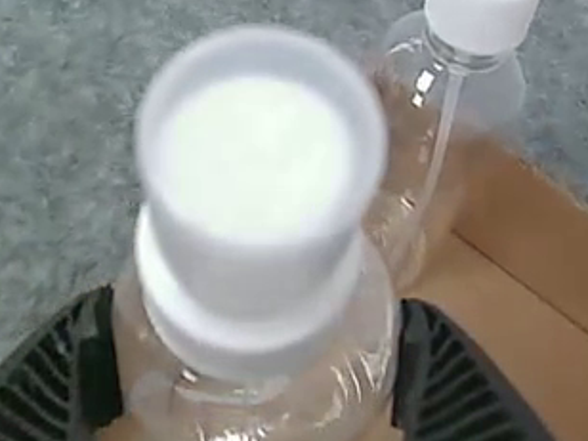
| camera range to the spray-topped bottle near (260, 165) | 76 millimetres |
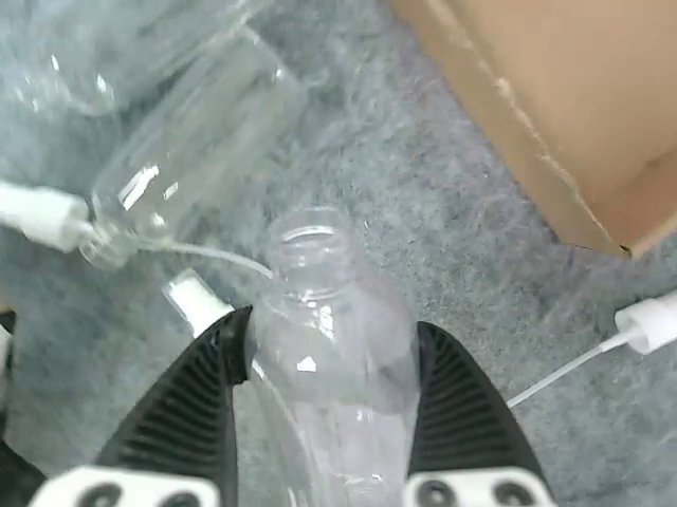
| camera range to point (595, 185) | 240 millimetres |
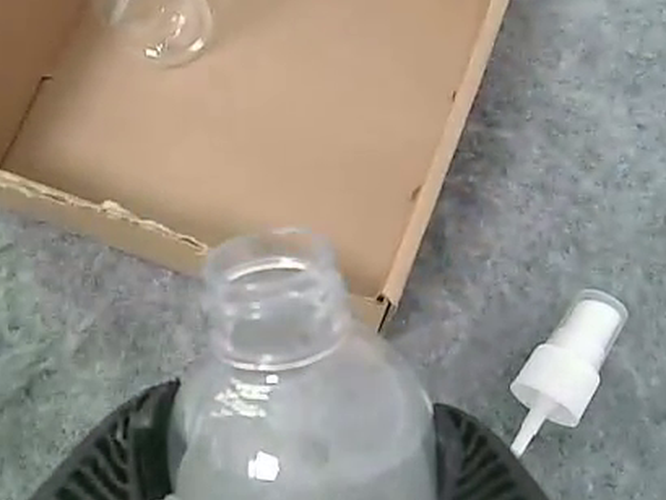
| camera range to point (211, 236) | 273 millimetres |
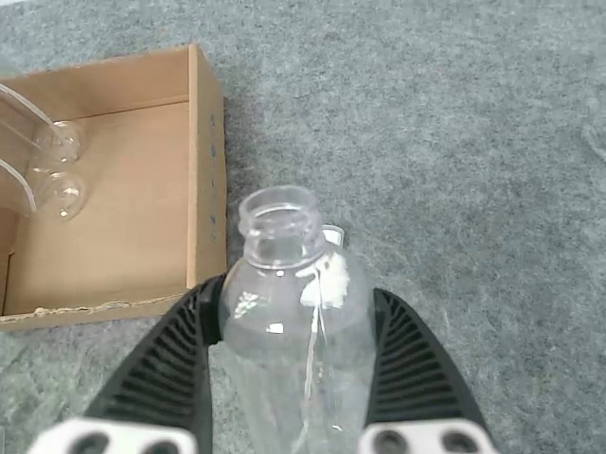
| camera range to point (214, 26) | 359 millimetres |
